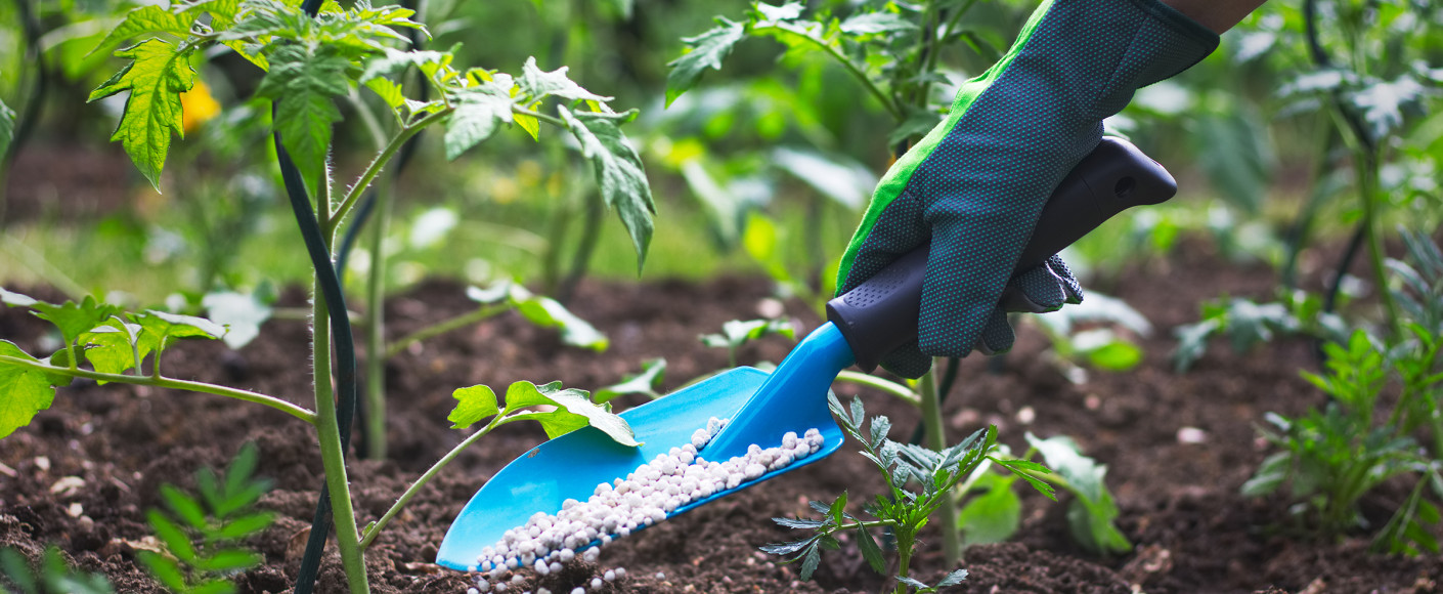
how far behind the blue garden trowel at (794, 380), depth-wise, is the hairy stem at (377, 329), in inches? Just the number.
6.3

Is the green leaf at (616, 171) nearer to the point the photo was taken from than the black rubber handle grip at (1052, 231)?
yes

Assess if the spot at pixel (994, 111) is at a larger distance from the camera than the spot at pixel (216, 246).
no

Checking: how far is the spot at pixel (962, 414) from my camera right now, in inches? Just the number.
30.9

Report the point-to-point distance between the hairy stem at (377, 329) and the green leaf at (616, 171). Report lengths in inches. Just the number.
11.4

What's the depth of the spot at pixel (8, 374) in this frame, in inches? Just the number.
16.7

